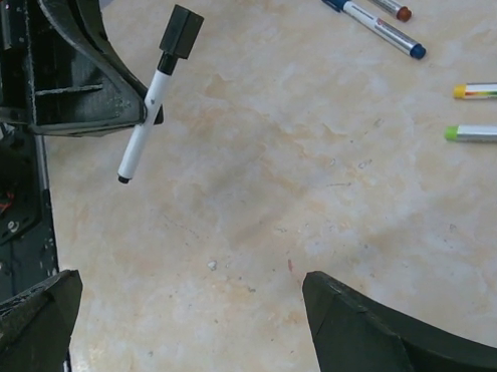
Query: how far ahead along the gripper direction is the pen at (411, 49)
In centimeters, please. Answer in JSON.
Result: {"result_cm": 23.2}
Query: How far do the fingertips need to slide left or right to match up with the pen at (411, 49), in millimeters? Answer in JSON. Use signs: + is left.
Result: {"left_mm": -174}
